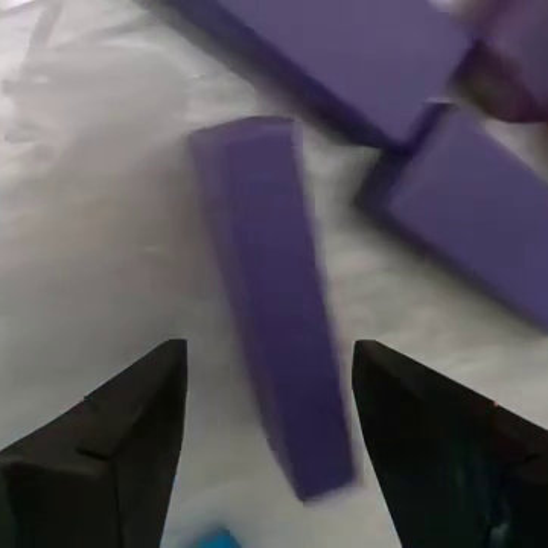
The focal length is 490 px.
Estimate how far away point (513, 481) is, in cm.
5.4
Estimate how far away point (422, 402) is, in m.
0.074
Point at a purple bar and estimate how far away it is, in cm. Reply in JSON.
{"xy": [363, 55], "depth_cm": 8.7}
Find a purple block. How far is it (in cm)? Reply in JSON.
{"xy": [451, 192], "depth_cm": 10.0}
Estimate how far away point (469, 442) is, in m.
0.063
